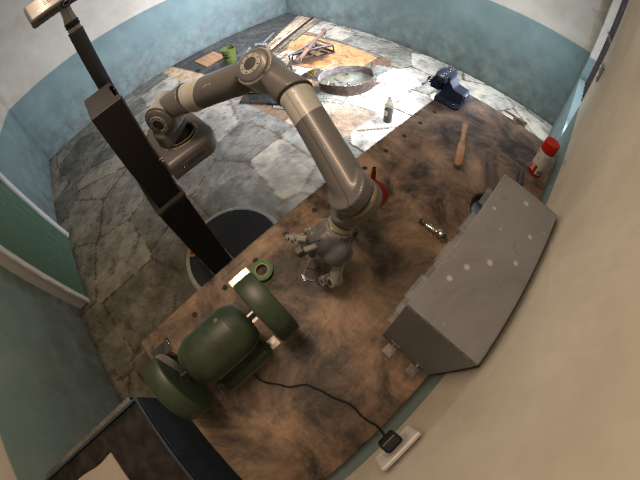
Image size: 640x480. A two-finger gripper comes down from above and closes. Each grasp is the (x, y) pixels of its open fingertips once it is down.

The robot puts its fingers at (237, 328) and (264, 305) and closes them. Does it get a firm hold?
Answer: No

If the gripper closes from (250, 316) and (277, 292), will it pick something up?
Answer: Yes

